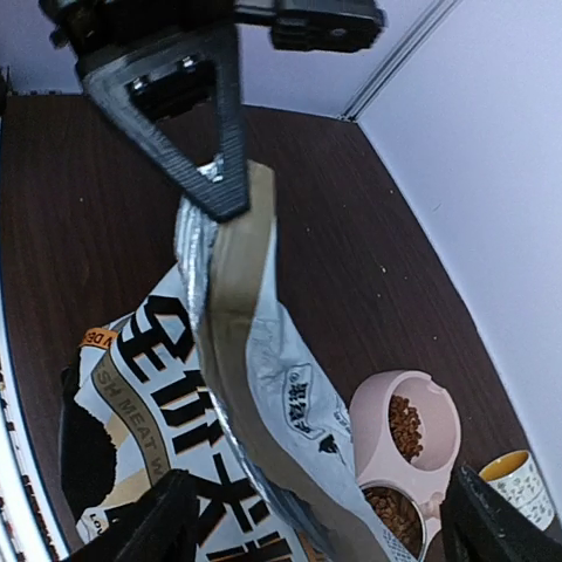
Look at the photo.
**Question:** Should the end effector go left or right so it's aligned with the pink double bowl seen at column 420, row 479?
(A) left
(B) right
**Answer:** B

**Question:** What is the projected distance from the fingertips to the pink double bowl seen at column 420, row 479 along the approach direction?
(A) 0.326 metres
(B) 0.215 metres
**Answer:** B

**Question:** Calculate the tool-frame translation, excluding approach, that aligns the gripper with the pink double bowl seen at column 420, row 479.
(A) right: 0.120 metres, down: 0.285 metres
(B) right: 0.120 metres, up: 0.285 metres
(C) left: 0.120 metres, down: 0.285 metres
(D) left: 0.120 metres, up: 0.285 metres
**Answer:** A

